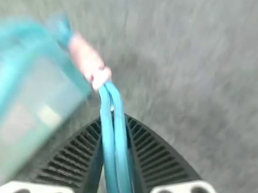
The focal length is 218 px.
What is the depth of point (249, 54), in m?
0.253
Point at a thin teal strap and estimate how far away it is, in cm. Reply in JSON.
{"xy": [110, 99], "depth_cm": 12.7}
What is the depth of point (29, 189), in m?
0.074
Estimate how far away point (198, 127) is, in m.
0.227
